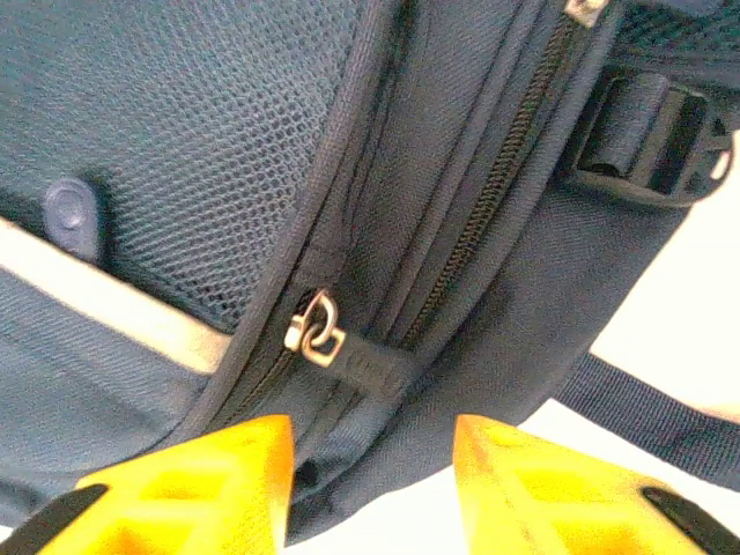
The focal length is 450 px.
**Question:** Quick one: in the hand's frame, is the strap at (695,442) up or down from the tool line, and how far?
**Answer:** 0.057 m down

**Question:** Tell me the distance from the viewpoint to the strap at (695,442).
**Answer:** 0.166 m

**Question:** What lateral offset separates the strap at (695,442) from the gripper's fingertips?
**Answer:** 0.120 m to the right

